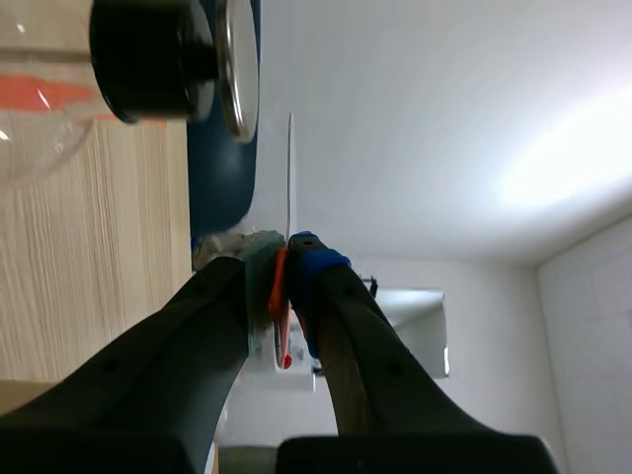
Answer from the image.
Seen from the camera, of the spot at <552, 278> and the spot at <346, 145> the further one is the spot at <552, 278>.
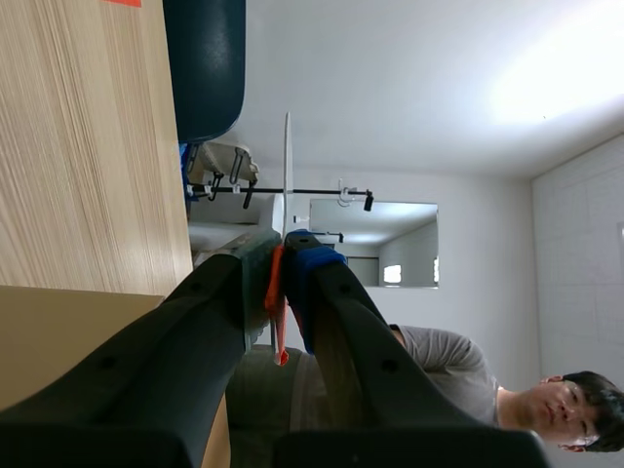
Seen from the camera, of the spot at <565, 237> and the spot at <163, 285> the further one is the spot at <565, 237>.
